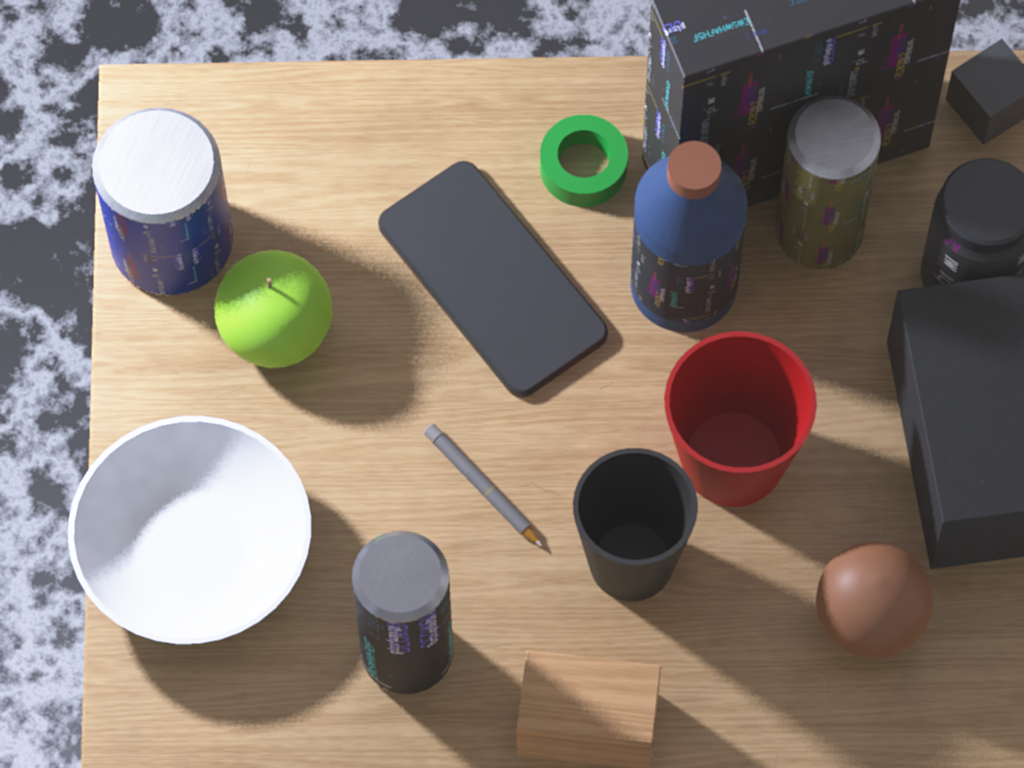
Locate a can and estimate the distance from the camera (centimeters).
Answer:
[163, 200], 227.2 centimeters

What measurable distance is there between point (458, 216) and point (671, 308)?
0.482ft

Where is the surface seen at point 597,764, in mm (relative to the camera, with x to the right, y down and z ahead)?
(49, 216, 2255)

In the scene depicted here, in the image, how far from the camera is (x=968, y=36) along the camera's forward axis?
3.460 meters

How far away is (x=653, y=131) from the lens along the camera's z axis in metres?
2.336

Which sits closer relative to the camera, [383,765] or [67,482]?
[383,765]

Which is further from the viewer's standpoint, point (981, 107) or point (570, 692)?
point (981, 107)

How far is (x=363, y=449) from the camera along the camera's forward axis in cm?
233.1

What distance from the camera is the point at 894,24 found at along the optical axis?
222.9 centimetres

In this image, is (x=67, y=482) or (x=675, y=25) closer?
(x=675, y=25)

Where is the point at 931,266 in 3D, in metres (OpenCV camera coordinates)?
(0.246, -0.069, 2.329)

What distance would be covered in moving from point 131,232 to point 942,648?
0.526 m

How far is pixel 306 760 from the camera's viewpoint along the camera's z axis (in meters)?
2.258

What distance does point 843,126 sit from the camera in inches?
89.04

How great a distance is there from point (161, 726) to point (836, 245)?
1.594 ft

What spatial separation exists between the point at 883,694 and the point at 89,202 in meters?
1.311

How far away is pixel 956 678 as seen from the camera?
7.464ft

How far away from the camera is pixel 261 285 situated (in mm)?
2302
